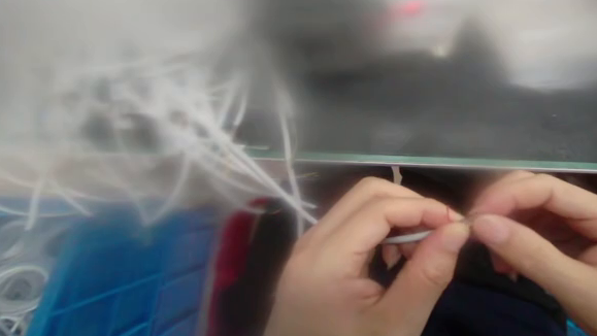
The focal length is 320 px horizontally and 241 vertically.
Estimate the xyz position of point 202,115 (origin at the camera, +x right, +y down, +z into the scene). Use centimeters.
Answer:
(-7.9, -6.0, 29.8)

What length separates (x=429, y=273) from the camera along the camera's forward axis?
0.537 ft

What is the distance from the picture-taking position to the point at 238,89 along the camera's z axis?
300mm

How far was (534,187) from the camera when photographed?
0.507 feet

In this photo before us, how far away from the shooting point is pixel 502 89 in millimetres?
264

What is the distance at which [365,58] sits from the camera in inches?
11.09

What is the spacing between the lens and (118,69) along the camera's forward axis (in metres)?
0.304

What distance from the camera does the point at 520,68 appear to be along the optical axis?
261mm

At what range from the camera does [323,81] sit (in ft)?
0.946

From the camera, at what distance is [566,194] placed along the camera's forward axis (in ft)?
0.482

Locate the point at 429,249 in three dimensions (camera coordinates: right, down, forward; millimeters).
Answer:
(63, 51, 167)
